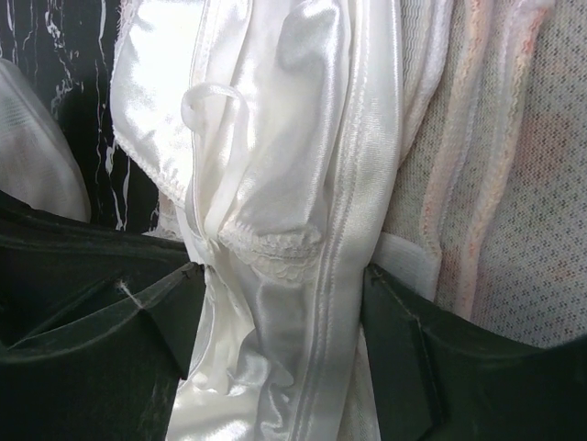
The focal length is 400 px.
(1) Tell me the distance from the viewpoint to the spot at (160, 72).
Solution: 0.152 m
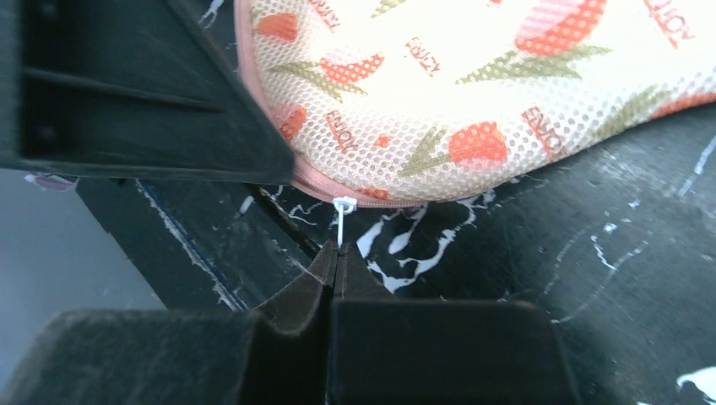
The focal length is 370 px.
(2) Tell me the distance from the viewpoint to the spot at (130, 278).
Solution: 0.299 m
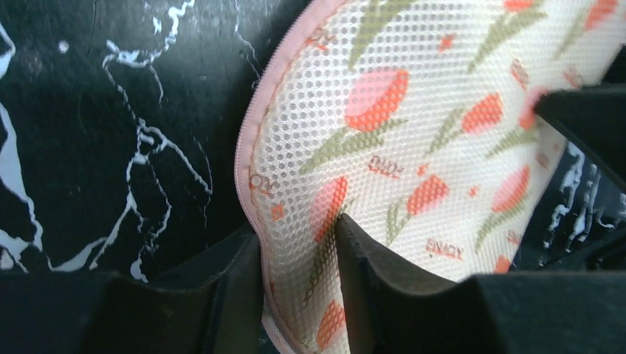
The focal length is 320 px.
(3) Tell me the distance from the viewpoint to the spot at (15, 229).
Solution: 0.118 m
